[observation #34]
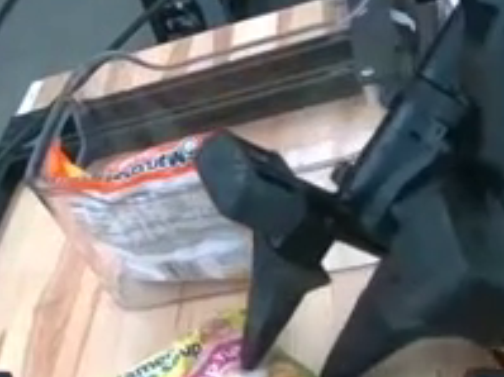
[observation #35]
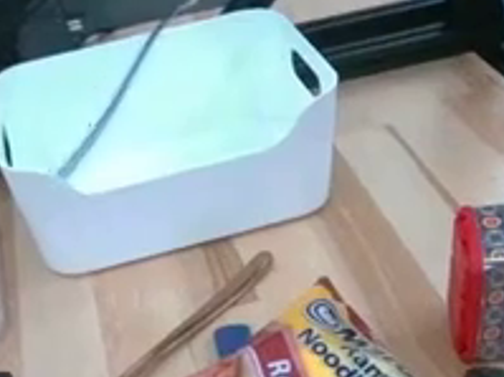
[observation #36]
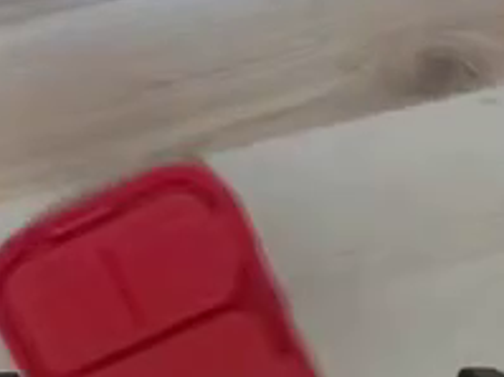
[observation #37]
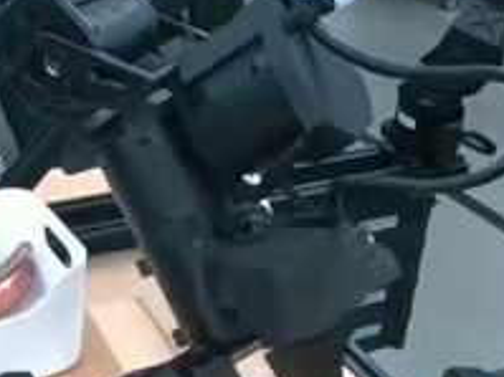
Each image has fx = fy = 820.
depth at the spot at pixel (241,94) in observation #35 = 581 millimeters
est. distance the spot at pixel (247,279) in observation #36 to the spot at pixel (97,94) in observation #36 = 92 millimeters
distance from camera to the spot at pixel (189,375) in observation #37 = 375 millimeters
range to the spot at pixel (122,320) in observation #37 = 616 millimeters
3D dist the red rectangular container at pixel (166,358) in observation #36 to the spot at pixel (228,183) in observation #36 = 86 millimeters
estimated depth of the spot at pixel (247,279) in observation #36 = 141 millimeters
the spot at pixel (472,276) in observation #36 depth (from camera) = 230 millimeters
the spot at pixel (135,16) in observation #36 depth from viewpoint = 214 millimeters
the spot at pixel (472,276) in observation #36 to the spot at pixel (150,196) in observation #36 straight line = 122 millimeters
